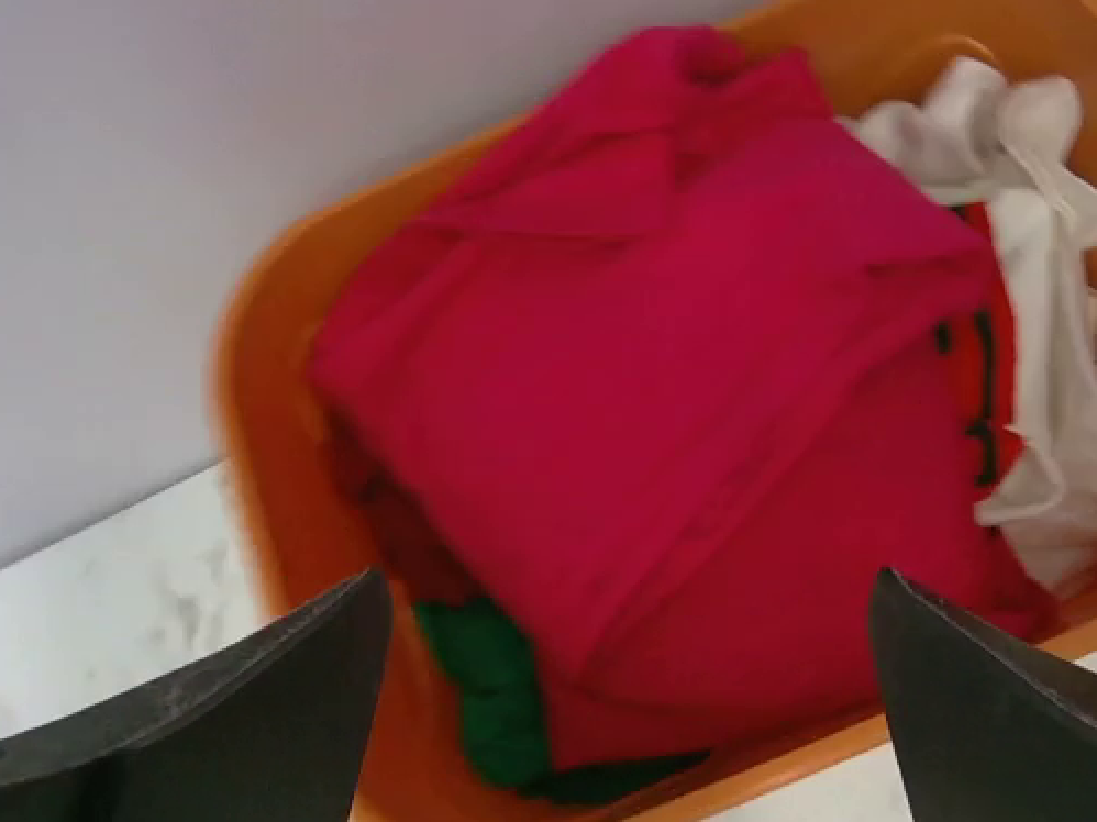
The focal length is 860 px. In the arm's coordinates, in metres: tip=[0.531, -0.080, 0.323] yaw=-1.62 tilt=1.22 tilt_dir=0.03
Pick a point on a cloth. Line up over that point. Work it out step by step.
Cloth: at (1091, 484)
Spot straight below the gripper: (729, 699)
Offset right in the image ≈ 0.150 m
Offset up in the image ≈ 0.083 m
Image right, in the arm's axes = (cos(yaw), sin(yaw)) = (cos(-1.62), sin(-1.62)) = (-0.049, -0.999)
Image up, in the arm's axes = (-sin(yaw), cos(yaw)) = (0.999, -0.049)
Move = offset right × image right + offset up × image up = 0.150 × (-0.049, -0.999) + 0.083 × (0.999, -0.049) = (0.076, -0.154) m
Goal = tip + move = (0.531, -0.080) + (0.076, -0.154) = (0.607, -0.234) m
Length of the move = √(0.076² + (-0.154)²) = 0.172 m
Lined up already (within 0.02 m)? 0.172 ≥ 0.02, so no
